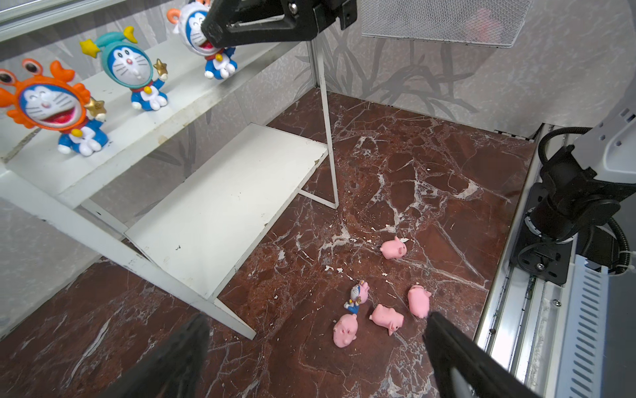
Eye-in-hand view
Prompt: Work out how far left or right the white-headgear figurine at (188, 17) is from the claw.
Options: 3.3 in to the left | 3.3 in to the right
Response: 3.3 in to the left

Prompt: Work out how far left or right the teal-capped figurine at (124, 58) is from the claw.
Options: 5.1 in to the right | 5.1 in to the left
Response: 5.1 in to the left

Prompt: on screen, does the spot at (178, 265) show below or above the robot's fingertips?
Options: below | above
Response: above

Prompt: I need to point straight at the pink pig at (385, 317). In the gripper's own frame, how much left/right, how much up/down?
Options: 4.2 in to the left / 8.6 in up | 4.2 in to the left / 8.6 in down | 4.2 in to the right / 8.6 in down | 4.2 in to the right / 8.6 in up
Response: 4.2 in to the right / 8.6 in down

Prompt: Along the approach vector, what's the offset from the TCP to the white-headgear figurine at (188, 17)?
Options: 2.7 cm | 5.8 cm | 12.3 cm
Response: 12.3 cm

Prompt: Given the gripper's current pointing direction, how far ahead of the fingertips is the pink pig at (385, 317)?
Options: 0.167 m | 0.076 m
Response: 0.167 m

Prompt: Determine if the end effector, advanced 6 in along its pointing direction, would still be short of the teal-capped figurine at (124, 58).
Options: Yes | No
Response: No

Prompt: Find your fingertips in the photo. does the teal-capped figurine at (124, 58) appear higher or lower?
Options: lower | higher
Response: higher

